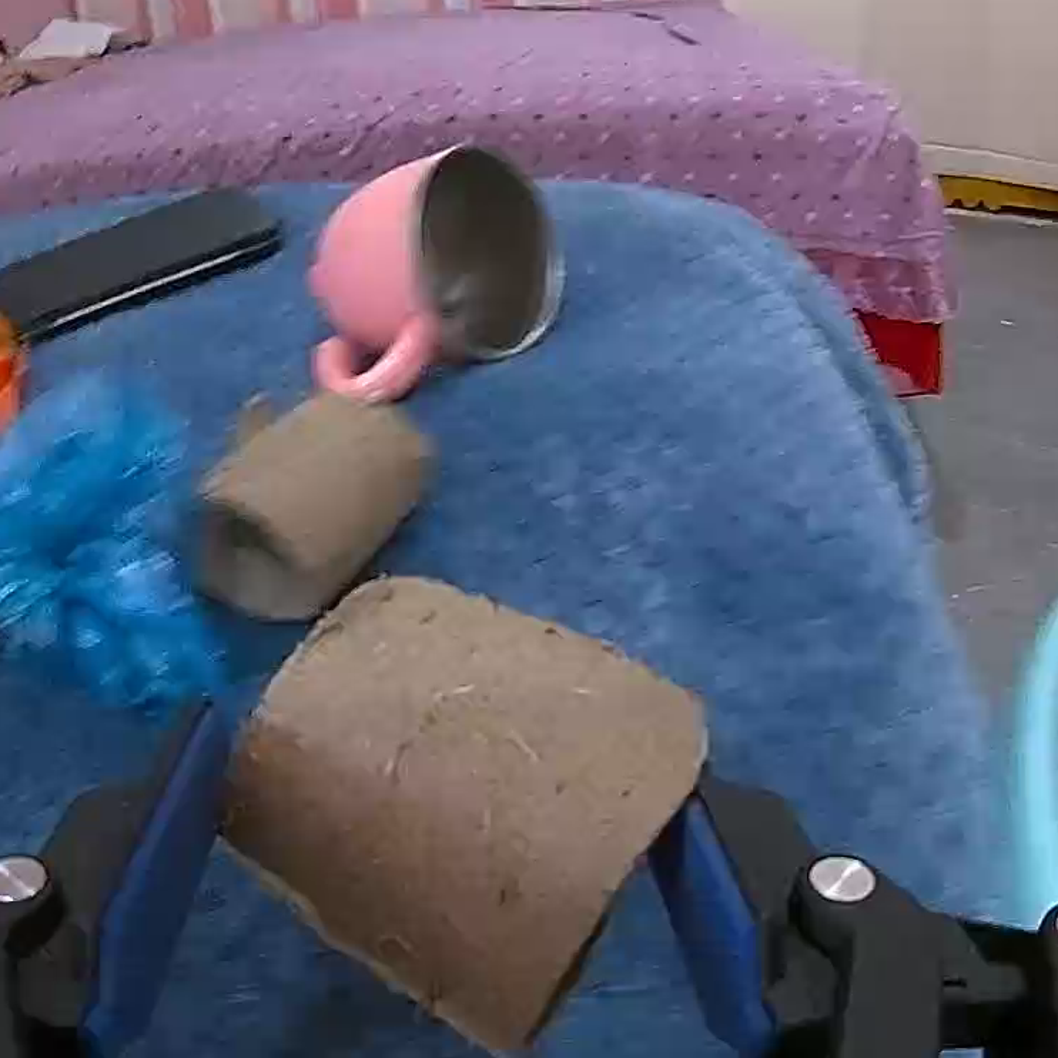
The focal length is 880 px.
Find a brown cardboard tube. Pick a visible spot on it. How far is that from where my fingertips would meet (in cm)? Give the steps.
Where the fingertips would meet: at (430, 722), depth ≈ 12.9 cm
Brown cardboard tube: at (295, 512), depth ≈ 20.7 cm
Forward = object depth - fingertip depth = 20.7 - 12.9 = 7.8 cm
Right of the fingertips ≈ -3.1 cm
Down from the fingertips ≈ -2.9 cm
Total distance = √(forward² + right² + down²) = √(7.8² + (-3.1)² + (-2.9)²) = 8.9 cm
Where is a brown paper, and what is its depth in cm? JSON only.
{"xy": [455, 776], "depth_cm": 9.9}
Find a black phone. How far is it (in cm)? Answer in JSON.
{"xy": [186, 241], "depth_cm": 42.3}
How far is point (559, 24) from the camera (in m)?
1.676
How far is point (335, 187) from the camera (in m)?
0.485
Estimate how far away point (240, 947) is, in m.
0.142
